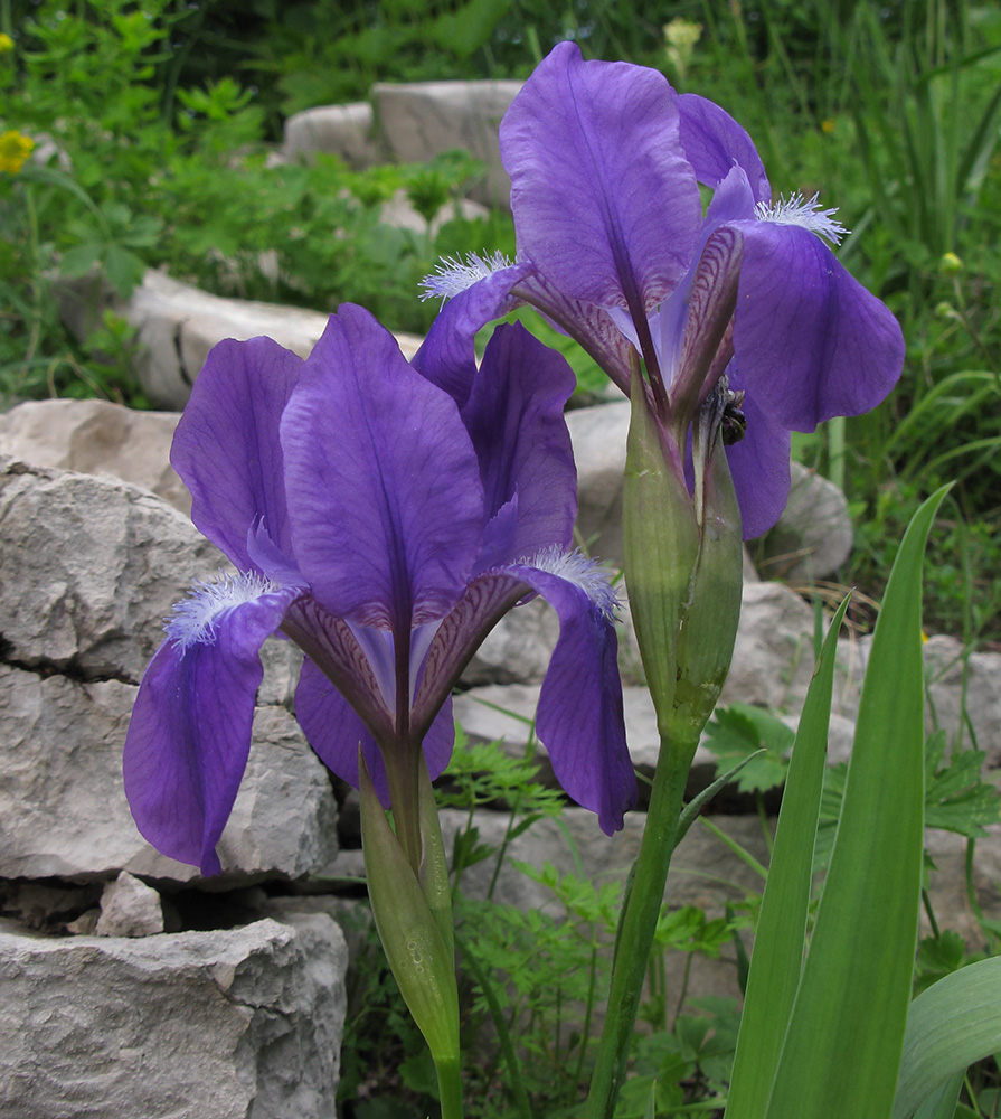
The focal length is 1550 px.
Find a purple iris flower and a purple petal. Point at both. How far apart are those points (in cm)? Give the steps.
Purple iris flower: pixel (370, 573), depth: about 22.8 cm
Purple petal: pixel (379, 481), depth: about 22.5 cm
Difference across the image: about 1.3 cm
Depth difference = 22.8 - 22.5 = 0.3 cm
Total distance = sqrt(difference across the image^2 + depth difference^2) = sqrt(1.3^2 + 0.3^2) = 1.3 cm
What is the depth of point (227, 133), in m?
0.641
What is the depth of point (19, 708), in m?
0.295
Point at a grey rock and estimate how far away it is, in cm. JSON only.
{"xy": [191, 330], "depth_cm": 53.3}
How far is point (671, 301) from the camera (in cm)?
24.4
